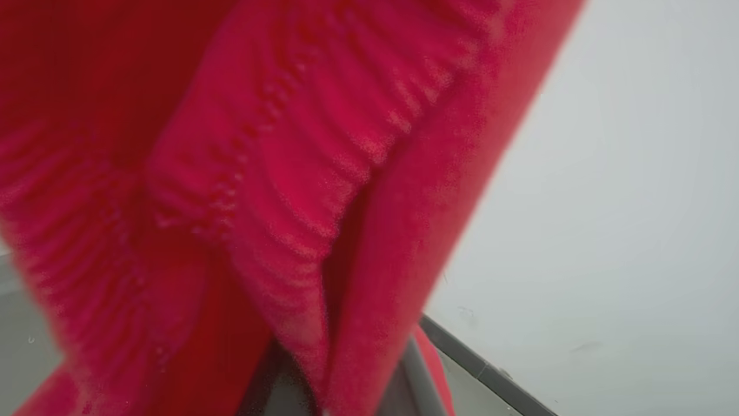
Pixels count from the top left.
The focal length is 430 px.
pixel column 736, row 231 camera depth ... 0.578 m
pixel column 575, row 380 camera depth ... 0.726 m
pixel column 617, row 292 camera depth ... 0.670 m
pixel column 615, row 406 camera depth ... 0.693 m
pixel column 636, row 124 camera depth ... 0.633 m
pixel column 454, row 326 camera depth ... 0.854 m
